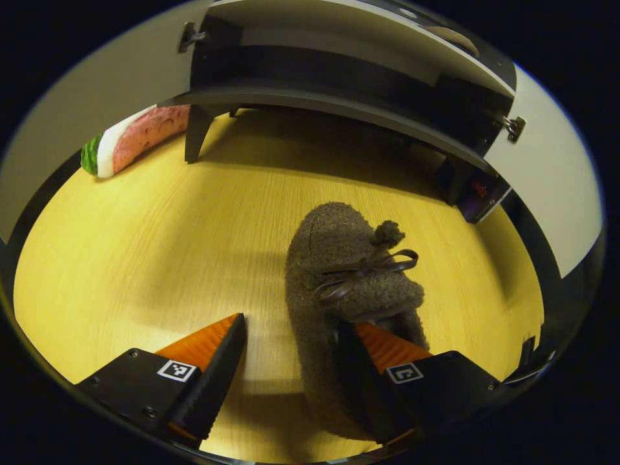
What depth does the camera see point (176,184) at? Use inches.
~8.7 in.
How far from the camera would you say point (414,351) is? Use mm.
~88 mm.
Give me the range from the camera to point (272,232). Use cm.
~20.9 cm.
